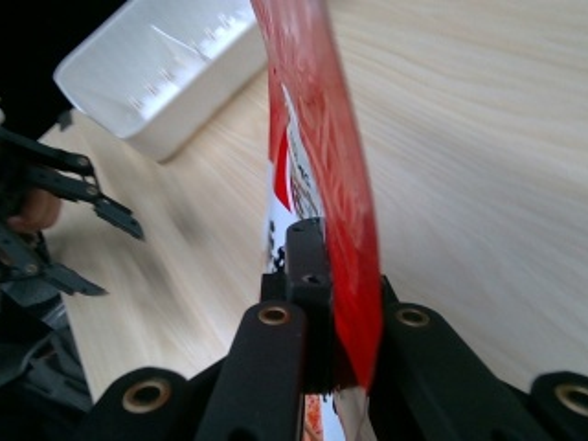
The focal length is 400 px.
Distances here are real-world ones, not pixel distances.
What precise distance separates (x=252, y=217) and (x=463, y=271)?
0.524 ft

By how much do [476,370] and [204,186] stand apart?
327 mm

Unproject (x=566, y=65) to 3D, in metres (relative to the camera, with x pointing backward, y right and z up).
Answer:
(-0.272, 0.182, 0.104)

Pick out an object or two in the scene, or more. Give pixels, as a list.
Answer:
- pouch (322,166)

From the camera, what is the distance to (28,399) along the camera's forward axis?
400mm

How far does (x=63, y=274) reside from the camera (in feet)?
0.828

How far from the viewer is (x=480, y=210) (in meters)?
0.246

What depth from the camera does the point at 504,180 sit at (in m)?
0.249

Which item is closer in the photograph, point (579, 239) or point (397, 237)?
point (579, 239)

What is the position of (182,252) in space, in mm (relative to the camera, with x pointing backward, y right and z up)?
(-332, -93, -27)

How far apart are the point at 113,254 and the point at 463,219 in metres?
0.302

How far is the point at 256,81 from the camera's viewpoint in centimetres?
41.2

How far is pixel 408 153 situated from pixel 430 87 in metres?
0.064

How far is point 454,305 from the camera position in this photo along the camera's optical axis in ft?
0.736

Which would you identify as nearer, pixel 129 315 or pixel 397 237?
pixel 397 237

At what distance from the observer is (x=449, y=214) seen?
0.830 ft

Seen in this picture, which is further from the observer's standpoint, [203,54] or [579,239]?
[203,54]

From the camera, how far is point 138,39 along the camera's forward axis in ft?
1.493
